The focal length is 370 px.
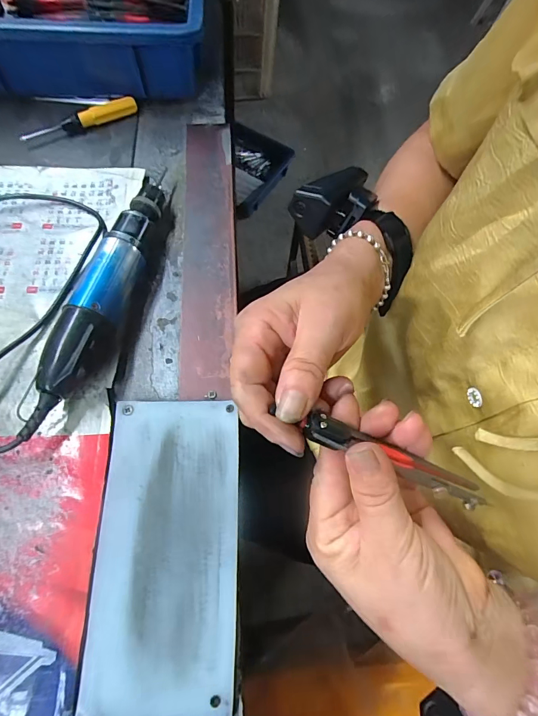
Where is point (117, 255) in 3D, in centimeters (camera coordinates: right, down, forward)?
(-12.5, -8.5, 30.8)

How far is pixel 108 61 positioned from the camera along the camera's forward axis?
38.6cm

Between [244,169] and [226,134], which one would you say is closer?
[226,134]

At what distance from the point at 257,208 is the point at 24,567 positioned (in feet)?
3.637

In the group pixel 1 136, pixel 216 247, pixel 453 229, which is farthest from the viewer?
pixel 1 136

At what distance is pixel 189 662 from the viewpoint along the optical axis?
9.04 inches

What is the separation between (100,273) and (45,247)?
10.0cm

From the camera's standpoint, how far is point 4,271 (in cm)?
34.1

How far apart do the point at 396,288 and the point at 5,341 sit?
1.041 ft

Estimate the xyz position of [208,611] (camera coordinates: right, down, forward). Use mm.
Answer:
(-39, 164, 241)

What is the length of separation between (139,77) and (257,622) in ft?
3.038

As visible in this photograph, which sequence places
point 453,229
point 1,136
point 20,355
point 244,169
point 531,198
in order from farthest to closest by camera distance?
1. point 244,169
2. point 1,136
3. point 20,355
4. point 453,229
5. point 531,198

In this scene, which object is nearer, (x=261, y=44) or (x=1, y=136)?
(x=1, y=136)

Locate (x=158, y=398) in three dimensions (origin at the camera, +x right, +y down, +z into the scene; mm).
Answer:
(-89, 33, 301)

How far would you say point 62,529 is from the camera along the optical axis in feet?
0.850

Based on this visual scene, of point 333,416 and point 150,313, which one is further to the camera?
point 150,313

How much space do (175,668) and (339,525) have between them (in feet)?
0.472

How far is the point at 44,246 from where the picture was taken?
13.87 inches

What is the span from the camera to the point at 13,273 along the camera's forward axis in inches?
13.42

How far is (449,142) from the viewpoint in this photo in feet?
0.883

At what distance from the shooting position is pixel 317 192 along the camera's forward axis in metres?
0.256

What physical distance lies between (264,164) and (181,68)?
0.907 metres

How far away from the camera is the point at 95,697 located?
0.728 feet
